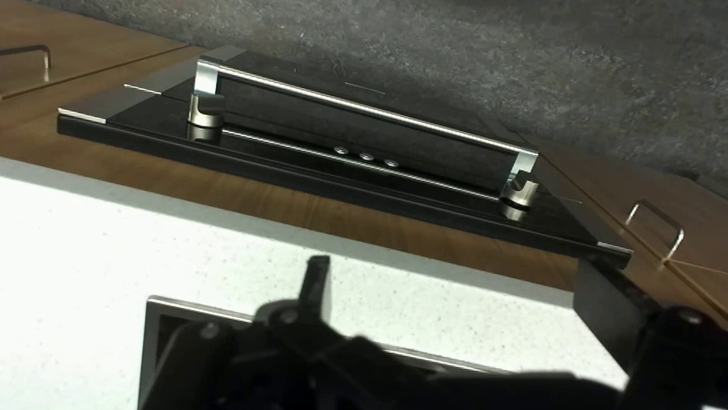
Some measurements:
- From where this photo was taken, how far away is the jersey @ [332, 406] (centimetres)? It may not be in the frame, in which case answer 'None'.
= None
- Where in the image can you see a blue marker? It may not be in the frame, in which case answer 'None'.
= None
